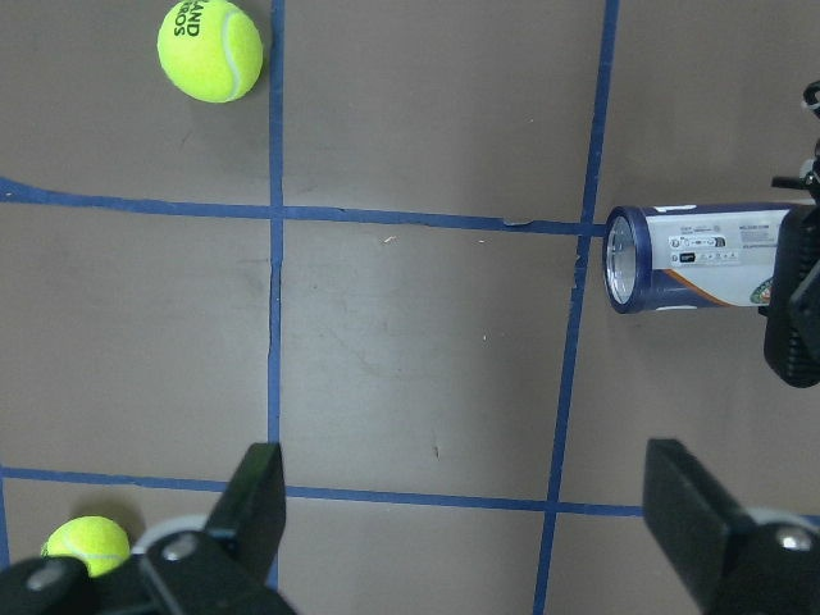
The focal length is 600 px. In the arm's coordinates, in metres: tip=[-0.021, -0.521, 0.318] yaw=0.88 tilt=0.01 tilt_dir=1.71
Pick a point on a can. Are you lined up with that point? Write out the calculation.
Can: at (675, 256)
Spot straight below the gripper: (441, 275)
Offset right in the image ≈ 0.147 m
Offset up in the image ≈ 0.023 m
Image right, in the arm's axes = (cos(yaw), sin(yaw)) = (cos(0.88), sin(0.88)) = (0.637, 0.771)
Image up, in the arm's axes = (-sin(yaw), cos(yaw)) = (-0.771, 0.637)
Move = offset right × image right + offset up × image up = 0.147 × (0.637, 0.771) + 0.023 × (-0.771, 0.637) = (0.076, 0.128) m
Goal = tip + move = (-0.021, -0.521) + (0.076, 0.128) = (0.055, -0.393) m
Length of the move = √(0.076² + 0.128²) = 0.149 m
Lined up (within 0.02 m)? 0.149 ≥ 0.02, so no
